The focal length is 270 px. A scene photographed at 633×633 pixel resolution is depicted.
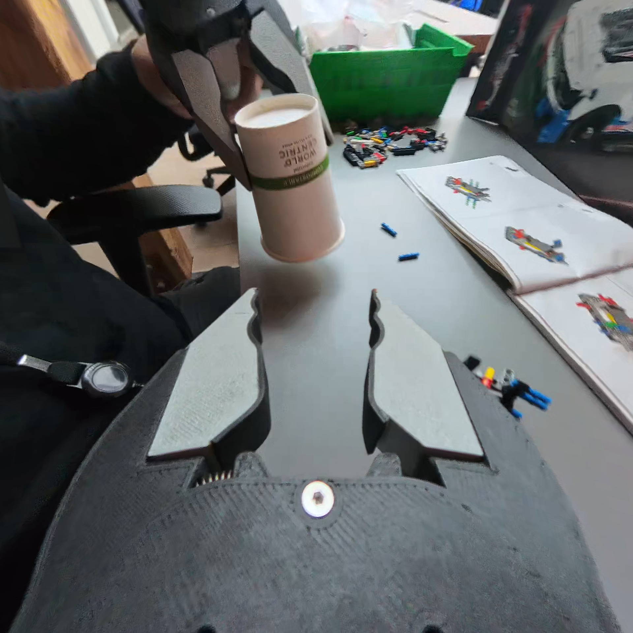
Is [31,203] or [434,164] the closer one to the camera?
[434,164]

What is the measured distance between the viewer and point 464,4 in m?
2.68

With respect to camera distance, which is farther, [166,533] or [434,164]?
[434,164]

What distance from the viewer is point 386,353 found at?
0.09m

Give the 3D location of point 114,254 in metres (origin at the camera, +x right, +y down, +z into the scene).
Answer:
(-0.311, -0.095, 0.408)

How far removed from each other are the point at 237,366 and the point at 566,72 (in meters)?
0.62

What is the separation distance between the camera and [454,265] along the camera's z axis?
0.30 metres

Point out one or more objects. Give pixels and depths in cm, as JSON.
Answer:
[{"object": "assembly", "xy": [510, 387], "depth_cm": 19.4}, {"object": "cup", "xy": [291, 174], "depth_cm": 20.0}, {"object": "booklet", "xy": [513, 219], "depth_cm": 34.5}]

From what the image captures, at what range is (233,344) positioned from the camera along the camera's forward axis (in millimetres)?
94

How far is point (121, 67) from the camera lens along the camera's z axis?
10.44 inches

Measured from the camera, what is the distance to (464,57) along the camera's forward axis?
464 mm

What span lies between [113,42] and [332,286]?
512.2 centimetres

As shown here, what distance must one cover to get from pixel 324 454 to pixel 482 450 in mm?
153

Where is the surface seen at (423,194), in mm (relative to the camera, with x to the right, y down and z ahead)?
(153, -174, 379)

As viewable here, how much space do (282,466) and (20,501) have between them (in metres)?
0.15

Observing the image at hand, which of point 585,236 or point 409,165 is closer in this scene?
point 585,236

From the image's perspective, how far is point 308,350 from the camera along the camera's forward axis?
24.2 centimetres

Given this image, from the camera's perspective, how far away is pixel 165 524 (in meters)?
0.05
